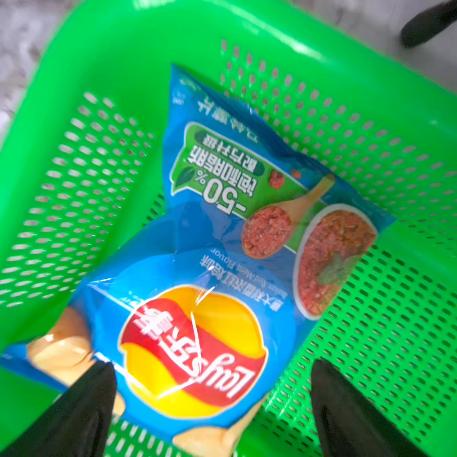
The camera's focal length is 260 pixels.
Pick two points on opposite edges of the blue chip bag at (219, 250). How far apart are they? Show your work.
Actual span: about 17.4 cm
Opposite edges: (122, 414), (284, 142)
Span in pixels = sqrt((284 - 122)^2 + (414 - 142)^2) = 317 px
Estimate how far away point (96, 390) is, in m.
0.08
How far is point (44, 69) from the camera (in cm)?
12.1
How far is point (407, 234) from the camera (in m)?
0.19
